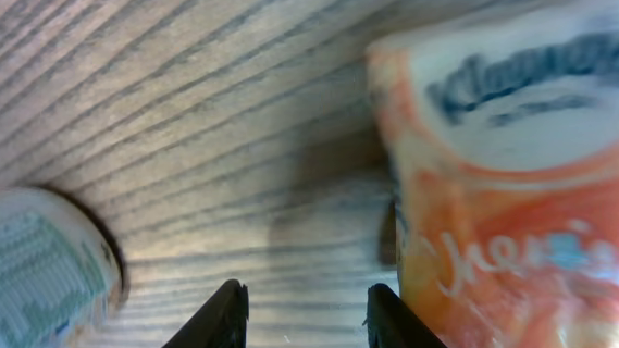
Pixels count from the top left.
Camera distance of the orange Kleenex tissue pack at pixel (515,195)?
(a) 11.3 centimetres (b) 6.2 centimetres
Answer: (b)
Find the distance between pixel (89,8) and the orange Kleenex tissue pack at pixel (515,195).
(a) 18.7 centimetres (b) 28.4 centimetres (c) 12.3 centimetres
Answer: (c)
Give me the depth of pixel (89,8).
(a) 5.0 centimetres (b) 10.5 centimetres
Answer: (b)
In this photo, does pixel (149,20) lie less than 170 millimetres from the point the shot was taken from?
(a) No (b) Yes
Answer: (b)
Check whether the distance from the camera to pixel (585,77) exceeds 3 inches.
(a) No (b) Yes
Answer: (a)
